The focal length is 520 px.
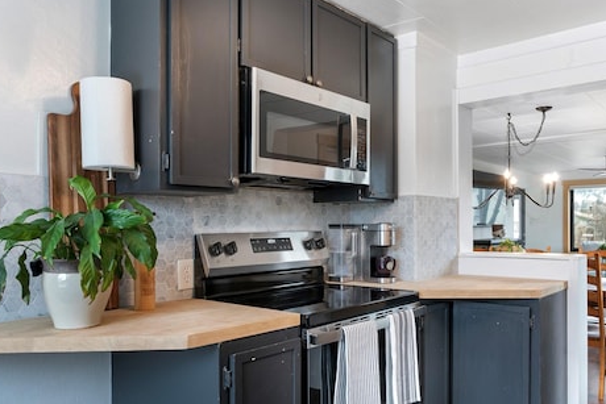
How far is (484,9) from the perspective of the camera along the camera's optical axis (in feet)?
8.04

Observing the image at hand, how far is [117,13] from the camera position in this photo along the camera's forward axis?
1937 millimetres

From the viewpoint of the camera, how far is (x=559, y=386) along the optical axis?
246 cm

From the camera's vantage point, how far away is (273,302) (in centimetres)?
207

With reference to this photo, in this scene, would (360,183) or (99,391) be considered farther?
(360,183)

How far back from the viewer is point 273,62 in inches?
82.6

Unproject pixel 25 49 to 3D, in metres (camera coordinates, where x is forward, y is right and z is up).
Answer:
(1.77, -0.88, 0.49)

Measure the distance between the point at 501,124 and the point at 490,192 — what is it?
2863mm

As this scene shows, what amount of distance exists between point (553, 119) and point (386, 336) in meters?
3.41

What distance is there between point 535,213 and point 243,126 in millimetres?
8156

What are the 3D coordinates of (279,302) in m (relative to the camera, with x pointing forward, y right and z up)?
(2.08, -0.09, -0.40)

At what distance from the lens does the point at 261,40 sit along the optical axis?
6.76ft

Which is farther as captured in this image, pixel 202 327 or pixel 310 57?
pixel 310 57

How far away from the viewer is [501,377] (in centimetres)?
235

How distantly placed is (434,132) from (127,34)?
168 centimetres

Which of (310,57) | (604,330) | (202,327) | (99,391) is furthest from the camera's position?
(604,330)

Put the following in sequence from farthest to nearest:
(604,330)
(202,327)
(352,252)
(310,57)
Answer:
(604,330)
(352,252)
(310,57)
(202,327)

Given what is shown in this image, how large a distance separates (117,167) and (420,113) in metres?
1.64

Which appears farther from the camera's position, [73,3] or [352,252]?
[352,252]

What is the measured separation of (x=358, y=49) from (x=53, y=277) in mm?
1695

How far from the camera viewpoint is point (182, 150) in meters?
1.80

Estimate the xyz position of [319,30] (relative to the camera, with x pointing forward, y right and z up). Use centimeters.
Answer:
(233, 8, 75)

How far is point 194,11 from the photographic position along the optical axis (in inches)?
72.6
